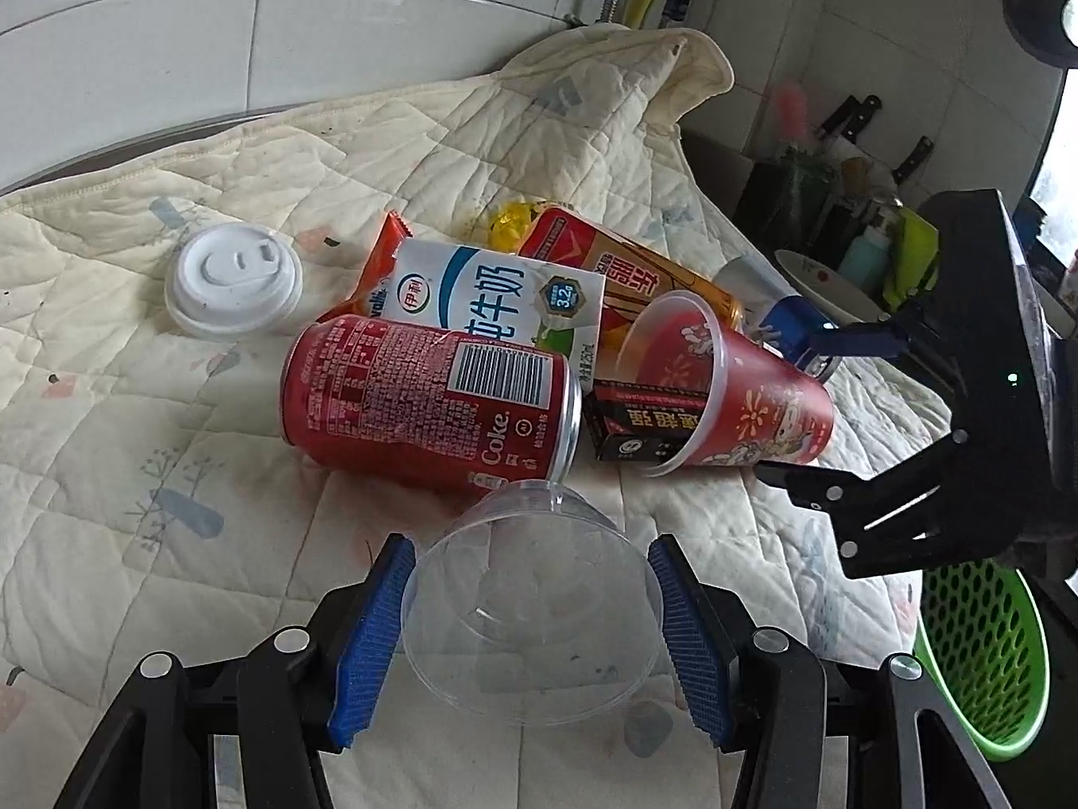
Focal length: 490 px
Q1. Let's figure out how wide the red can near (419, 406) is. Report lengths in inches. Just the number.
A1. 2.4

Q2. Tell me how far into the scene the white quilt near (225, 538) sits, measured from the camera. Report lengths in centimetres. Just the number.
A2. 16.5

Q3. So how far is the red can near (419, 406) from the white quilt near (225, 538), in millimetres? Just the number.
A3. 99

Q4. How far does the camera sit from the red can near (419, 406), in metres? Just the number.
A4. 0.168

